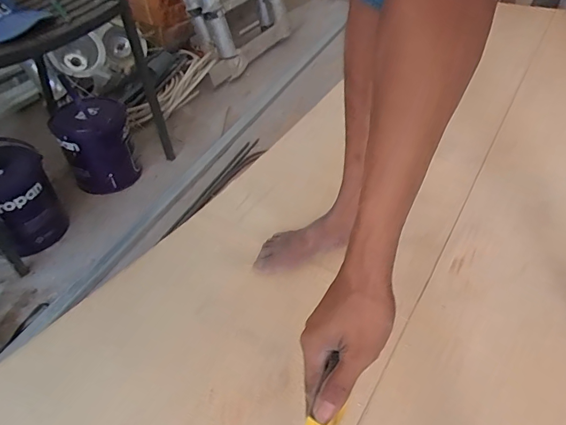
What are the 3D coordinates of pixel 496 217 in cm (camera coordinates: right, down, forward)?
(41.4, 1.0, 76.0)

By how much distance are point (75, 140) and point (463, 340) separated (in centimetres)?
94.2

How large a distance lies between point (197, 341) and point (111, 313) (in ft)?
0.503

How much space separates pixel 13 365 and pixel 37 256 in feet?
1.342

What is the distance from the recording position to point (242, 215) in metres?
0.823

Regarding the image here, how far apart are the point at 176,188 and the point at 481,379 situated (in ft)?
2.732

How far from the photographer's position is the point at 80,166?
103.6cm

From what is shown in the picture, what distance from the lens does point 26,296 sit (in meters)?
0.857

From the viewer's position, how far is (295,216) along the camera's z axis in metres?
0.823

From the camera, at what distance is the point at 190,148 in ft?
4.006

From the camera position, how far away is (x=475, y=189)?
81.7 cm

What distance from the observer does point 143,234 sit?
982 mm

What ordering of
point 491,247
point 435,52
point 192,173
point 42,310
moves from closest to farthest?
point 435,52
point 491,247
point 42,310
point 192,173

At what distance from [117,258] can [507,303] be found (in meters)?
0.791

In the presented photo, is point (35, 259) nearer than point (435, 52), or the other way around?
point (435, 52)

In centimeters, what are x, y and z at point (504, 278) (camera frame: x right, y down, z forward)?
(37.5, 11.1, 66.5)

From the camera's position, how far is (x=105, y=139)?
1.021m

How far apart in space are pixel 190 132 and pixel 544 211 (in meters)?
0.993

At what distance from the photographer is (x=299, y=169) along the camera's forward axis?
0.919 meters

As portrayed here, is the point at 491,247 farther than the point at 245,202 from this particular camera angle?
No

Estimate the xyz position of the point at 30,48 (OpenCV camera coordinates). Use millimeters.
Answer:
(-463, -301, 751)

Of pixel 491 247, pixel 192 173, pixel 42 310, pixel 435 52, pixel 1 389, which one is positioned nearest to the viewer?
pixel 435 52

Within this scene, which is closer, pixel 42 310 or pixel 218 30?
pixel 42 310
